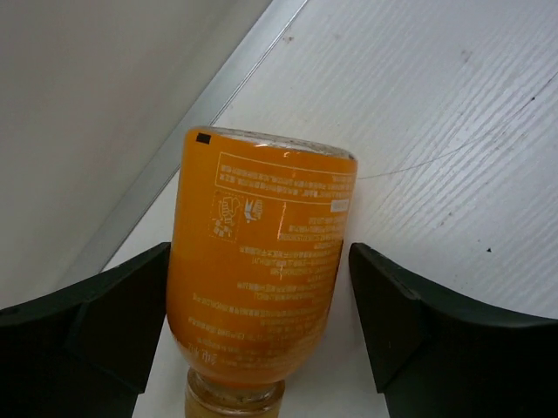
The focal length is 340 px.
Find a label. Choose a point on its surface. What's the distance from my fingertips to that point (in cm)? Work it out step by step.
Where the fingertips would meet: at (267, 251), depth ≈ 14.9 cm
Label: at (260, 219), depth ≈ 9.9 cm
Forward = object depth - fingertip depth = 9.9 - 14.9 = -5.0 cm
Right of the fingertips ≈ 0.0 cm
Down from the fingertips ≈ -1.4 cm
Distance = √(forward² + right² + down²) = √((-5.0)² + 0.0² + (-1.4)²) = 5.2 cm
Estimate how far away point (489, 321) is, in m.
0.062
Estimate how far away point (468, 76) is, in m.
0.146
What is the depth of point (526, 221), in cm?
13.3
